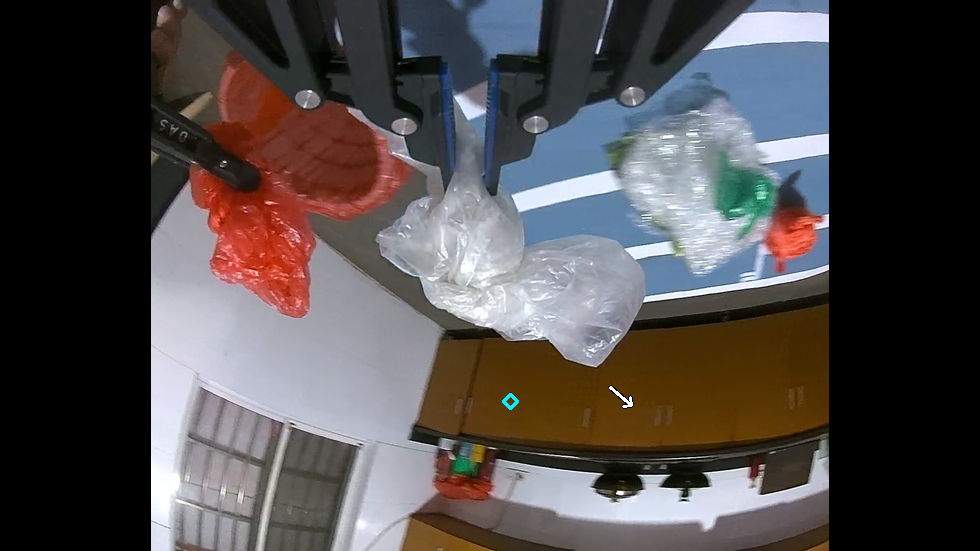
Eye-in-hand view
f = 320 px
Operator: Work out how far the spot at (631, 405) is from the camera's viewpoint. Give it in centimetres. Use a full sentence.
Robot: The distance between the camera and the spot at (631, 405) comes out to 138cm.
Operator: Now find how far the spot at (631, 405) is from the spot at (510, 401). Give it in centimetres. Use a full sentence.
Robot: From the spot at (510, 401) to the spot at (631, 405) it is 69cm.
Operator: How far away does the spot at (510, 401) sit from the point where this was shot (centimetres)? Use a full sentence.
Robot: The range from the camera to the spot at (510, 401) is 173cm.
